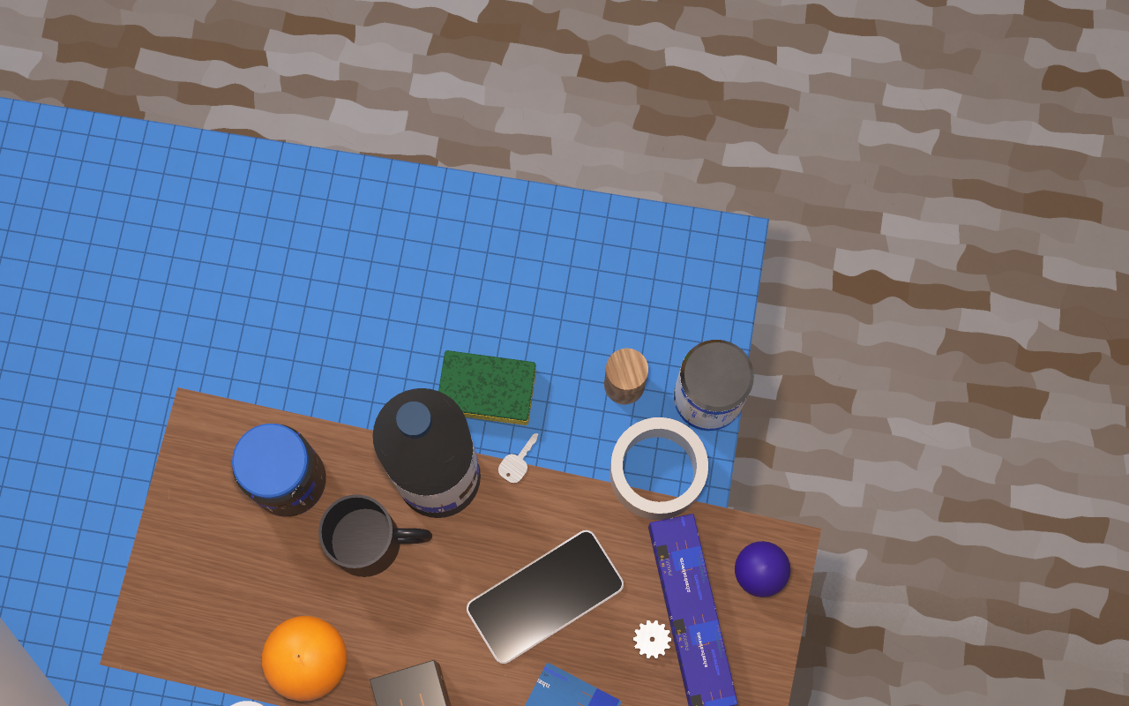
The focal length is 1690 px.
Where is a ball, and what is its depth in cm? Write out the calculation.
Pixel: (762, 569)
Edge pixels: (762, 541), (762, 597)
Size in the image = 597 - 541 = 56 px
True size ≈ 5.6 cm
Depth = focal length · true size / size in the image = 1690 · 5.6 / 56 = 169.0 cm
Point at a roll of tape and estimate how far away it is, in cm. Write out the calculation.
Pixel: (675, 435)
Edge pixels: (635, 514), (681, 422)
Size in the image = √((681 - 635)² + (514 - 422)²) = 103 px
True size ≈ 10.6 cm
Depth = focal length · true size / size in the image = 1690 · 10.6 / 103 = 173.9 cm
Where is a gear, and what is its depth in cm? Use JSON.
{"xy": [646, 637], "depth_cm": 172.1}
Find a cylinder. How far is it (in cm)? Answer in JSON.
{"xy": [625, 376], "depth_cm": 172.1}
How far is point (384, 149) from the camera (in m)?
2.839
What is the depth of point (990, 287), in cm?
278.5
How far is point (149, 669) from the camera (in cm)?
172.4
